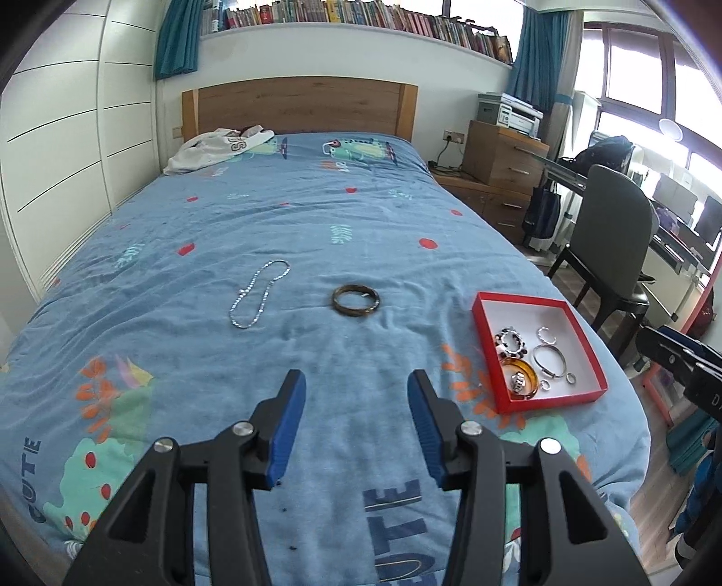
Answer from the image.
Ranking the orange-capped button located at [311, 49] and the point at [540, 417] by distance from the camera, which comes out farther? not in frame
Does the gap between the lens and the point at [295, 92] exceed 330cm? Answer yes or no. no
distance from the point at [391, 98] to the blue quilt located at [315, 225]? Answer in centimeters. 143
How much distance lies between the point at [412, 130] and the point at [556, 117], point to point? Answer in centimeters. 113
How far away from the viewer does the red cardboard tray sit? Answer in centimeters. 35
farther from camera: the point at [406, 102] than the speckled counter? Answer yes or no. speckled counter not visible
